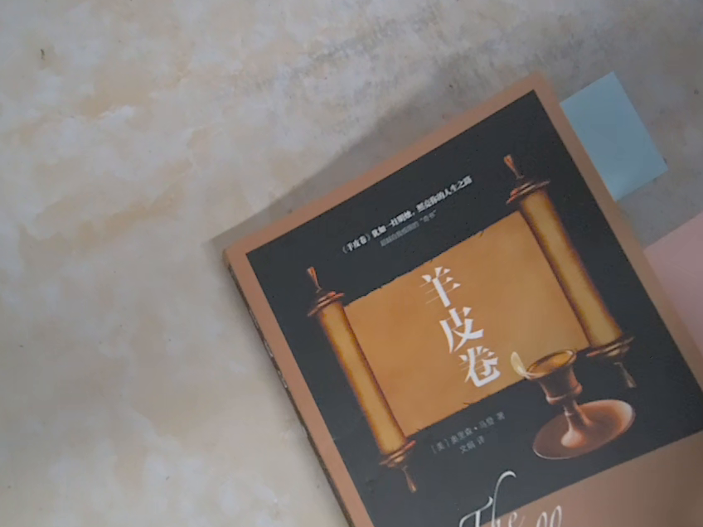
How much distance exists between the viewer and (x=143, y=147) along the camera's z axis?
240 mm

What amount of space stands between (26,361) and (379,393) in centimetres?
14.3

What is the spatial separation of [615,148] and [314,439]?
19.3 cm

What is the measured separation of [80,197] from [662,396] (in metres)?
0.239

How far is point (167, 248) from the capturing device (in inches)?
9.17

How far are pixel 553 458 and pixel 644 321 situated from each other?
0.190 feet

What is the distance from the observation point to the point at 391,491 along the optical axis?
0.717 feet

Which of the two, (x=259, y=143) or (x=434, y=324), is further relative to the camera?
(x=259, y=143)

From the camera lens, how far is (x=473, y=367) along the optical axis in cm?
22.3

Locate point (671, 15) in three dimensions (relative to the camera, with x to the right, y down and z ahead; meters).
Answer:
(0.163, -0.120, 0.342)

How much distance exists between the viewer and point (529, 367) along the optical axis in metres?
0.224

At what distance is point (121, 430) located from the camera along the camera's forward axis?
21.0 centimetres

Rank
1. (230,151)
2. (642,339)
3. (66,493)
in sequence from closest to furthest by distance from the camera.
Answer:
1. (66,493)
2. (642,339)
3. (230,151)

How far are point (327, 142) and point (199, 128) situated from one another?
0.059m

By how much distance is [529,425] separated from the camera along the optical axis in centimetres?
22.2

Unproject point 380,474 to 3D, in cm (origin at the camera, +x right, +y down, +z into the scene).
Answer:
(1.0, 7.9, 21.9)

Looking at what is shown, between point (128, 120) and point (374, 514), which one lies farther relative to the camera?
point (128, 120)

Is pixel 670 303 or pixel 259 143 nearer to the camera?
pixel 670 303

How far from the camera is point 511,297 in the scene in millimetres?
226

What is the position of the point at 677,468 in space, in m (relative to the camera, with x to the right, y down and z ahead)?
(0.116, 0.071, 0.220)

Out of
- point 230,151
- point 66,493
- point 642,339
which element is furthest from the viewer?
point 230,151

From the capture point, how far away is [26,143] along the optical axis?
0.736 ft

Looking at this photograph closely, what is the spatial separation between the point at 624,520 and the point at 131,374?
0.197 metres
